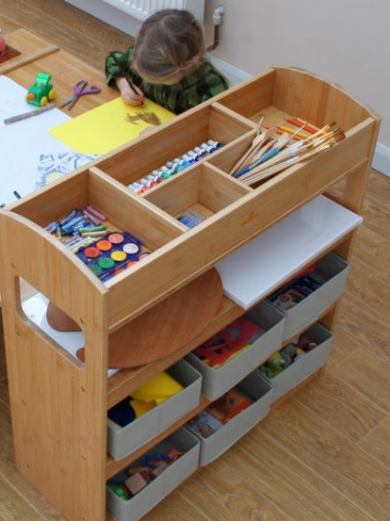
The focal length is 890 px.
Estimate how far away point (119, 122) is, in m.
2.44
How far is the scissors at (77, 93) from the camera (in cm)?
258.0
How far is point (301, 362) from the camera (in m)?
2.50
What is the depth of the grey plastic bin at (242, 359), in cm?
219.5
